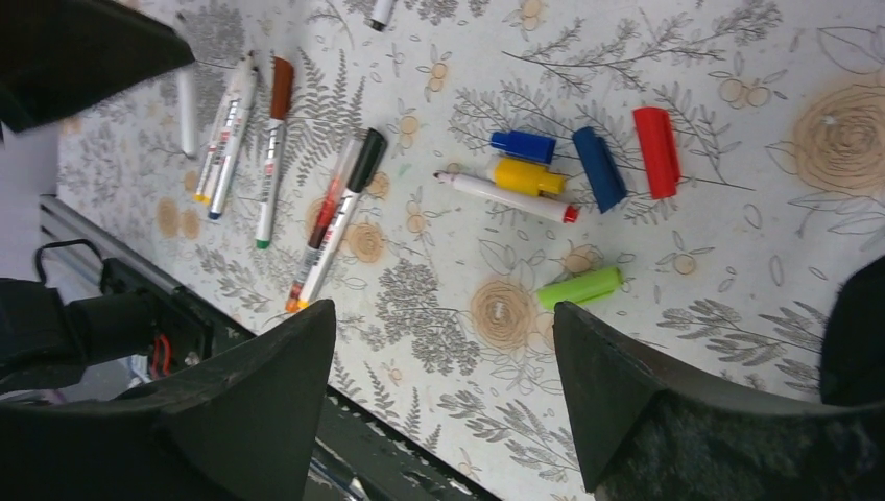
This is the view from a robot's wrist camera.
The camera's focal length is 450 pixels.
1. If the gripper sweeps from the far right of the camera view to the far left, does it pass the blue pen cap at (597, 161) before or after passing its current position?
Before
2. Counting pixel rows from the top of the image, which of the blue pen cap at (597, 161) or the green cap at (588, 287) has the lower row index?
The blue pen cap
3. Which of left or right would make the claim 'the blue pen cap at (597, 161) isn't on the gripper's ___' a lie, judging by the camera view?
Right
4. Turn this picture through a full turn: is the green cap at (588, 287) then on the right or left of it?
Right
5. With a dark bar growing down from the image's top, would the blue pen cap at (597, 161) stay uncovered longer than the green cap at (588, 287)?
No
6. Would the green cap at (588, 287) have to move leftward in the picture to reach its centre?
Yes
